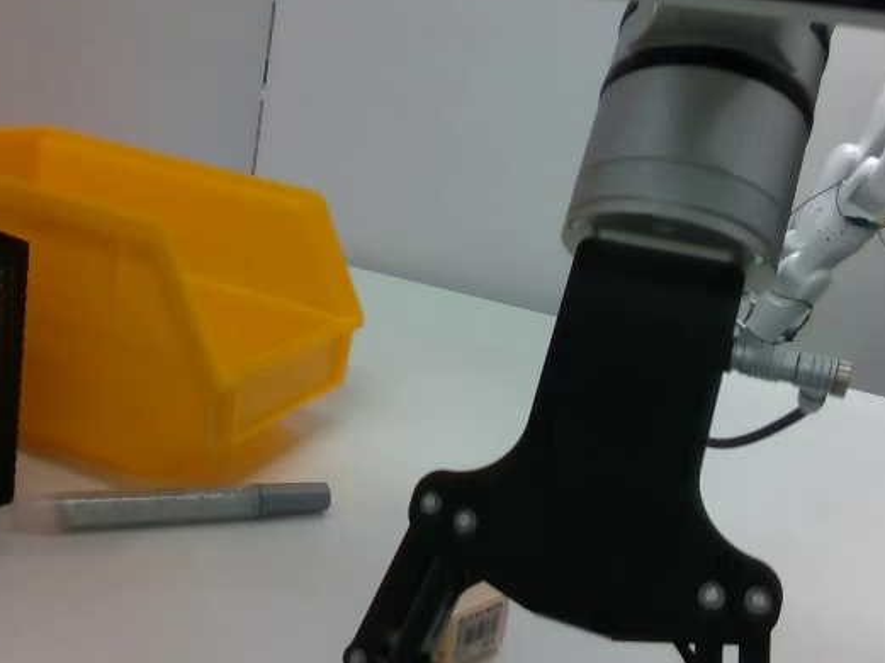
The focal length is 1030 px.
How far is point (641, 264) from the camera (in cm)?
21.8
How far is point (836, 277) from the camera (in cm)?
241.1
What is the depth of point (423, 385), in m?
0.644
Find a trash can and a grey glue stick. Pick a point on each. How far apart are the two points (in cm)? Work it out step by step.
Trash can: pixel (119, 293), depth ≈ 43.5 cm
Grey glue stick: pixel (189, 504), depth ≈ 42.7 cm
Difference in the image plane ≈ 9.2 cm
Depth difference = 43.5 - 42.7 = 0.8 cm
Straight-line distance = sqrt(difference in the image plane^2 + depth difference^2) = sqrt(9.2^2 + 0.8^2) = 9.2 cm
